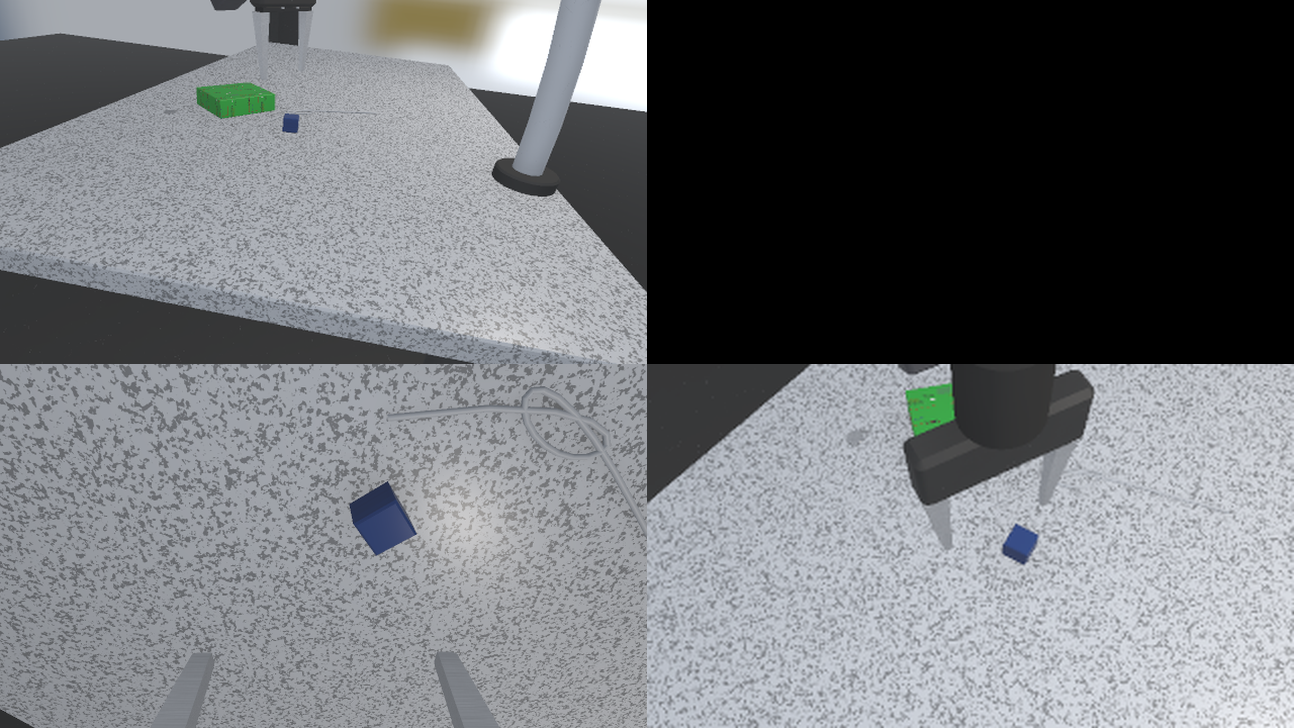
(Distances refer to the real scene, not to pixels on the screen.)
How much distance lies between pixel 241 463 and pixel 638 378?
21.0 centimetres

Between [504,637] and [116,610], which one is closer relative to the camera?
[116,610]

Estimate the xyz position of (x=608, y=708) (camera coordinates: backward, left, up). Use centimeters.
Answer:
(-34.8, -28.8, -16.4)

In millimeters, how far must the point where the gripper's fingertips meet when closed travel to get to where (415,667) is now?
199

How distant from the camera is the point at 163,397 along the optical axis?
0.568 feet

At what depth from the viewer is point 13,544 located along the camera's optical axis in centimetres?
21.8

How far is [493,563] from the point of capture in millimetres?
239

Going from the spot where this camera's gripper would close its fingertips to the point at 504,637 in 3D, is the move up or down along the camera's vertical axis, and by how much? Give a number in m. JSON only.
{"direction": "down", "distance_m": 0.033}

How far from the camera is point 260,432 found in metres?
0.18

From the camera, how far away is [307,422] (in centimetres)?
18.2

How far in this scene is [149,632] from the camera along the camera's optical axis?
0.876ft

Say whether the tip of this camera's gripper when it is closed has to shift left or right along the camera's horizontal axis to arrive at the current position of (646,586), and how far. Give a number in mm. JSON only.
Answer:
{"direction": "right", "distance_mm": 239}

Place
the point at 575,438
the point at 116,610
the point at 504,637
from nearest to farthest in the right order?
the point at 575,438, the point at 116,610, the point at 504,637

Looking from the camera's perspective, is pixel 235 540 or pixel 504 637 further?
pixel 504 637

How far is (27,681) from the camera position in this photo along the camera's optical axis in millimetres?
295

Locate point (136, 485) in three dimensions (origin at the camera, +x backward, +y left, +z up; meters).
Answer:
(-0.199, 0.107, 0.035)

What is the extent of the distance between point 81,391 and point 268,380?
92 mm

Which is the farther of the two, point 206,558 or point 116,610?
point 116,610

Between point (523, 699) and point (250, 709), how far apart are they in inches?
10.36

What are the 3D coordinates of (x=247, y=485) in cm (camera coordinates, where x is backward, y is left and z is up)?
(-20.1, 4.4, 3.5)

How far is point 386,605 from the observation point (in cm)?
25.8

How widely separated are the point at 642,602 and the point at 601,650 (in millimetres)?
56

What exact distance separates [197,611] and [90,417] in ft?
0.46

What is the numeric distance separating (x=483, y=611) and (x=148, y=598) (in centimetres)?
25.0

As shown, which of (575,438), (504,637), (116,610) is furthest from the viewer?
(504,637)

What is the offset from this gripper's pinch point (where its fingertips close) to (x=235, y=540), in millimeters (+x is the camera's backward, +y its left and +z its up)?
(-92, 57, 45)

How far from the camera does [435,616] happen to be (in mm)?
267
